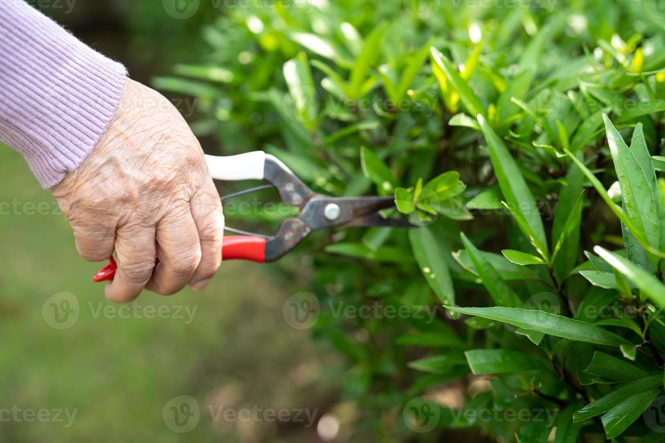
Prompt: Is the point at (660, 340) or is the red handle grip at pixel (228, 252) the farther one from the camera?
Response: The red handle grip at pixel (228, 252).

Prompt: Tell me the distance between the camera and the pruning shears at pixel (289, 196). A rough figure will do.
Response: 44cm.

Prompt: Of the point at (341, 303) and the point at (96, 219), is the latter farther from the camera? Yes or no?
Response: No.

